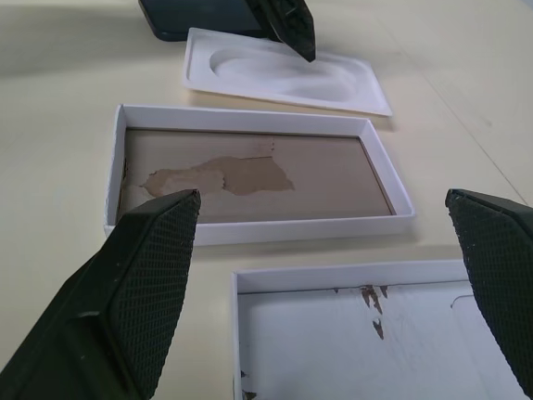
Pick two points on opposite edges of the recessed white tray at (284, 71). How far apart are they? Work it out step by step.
Real size ≈ 17.1 cm
Edge pixels: (185, 57), (379, 86)
Size in the image = √((379 − 185)² + (86 − 57)²) = 196 px
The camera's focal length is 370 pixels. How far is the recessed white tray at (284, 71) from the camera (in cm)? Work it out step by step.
Distance = focal length × real size / size in the image = 370 × 17.1 / 196 = 32.3 cm
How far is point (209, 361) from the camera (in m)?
0.159
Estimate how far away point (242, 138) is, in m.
0.256
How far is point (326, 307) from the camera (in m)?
0.185
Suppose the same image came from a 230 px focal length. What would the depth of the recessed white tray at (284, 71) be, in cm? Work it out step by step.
Distance = focal length × real size / size in the image = 230 × 17.1 / 196 = 20.1 cm
